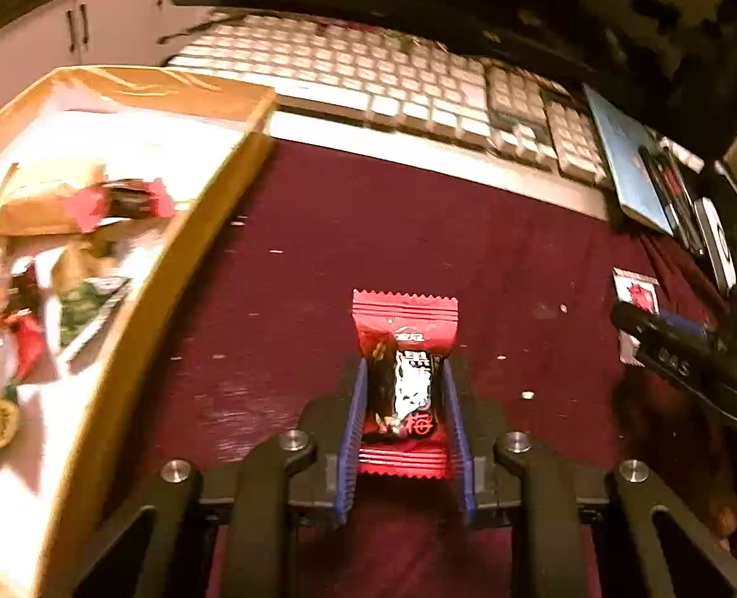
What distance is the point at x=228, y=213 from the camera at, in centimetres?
20.2 centimeters

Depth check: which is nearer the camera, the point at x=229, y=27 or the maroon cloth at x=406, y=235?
the maroon cloth at x=406, y=235

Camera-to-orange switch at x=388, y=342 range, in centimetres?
not in this picture

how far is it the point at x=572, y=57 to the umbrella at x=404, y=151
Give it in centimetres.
not in frame

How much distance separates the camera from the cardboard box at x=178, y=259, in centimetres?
15.4 centimeters

